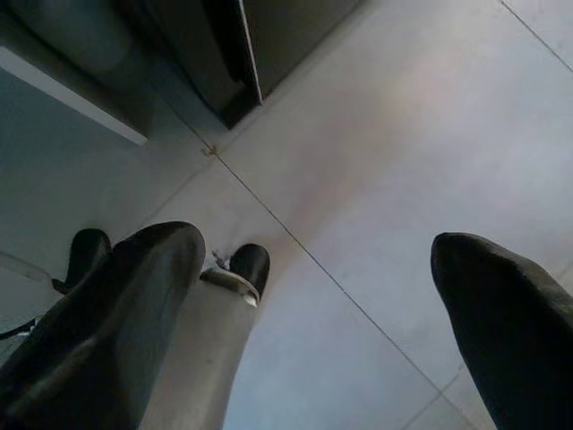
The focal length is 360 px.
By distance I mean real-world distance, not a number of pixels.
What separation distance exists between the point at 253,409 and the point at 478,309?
644 mm

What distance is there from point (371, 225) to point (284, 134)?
0.720 feet

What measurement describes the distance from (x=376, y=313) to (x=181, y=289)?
59.7 cm

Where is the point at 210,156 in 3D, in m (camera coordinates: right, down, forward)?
(-0.134, -0.097, 0.644)

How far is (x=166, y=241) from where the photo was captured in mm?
83

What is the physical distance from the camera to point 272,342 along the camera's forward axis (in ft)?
2.063

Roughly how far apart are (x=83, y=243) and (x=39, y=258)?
0.111 metres

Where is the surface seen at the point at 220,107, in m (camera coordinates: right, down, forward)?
(-0.107, -0.168, 0.587)

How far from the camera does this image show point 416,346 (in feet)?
2.068

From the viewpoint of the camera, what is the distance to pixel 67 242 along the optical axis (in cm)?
64.8

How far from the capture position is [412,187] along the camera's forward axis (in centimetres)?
63.0

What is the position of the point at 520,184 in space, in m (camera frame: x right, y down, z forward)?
(0.415, -0.047, 0.638)

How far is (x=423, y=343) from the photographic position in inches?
24.76

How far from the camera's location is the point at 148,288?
68 mm

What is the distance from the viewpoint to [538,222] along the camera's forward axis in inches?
24.86

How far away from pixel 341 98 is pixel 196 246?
0.589 metres

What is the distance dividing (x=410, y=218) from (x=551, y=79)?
371 mm

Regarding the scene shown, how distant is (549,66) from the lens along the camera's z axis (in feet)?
2.166
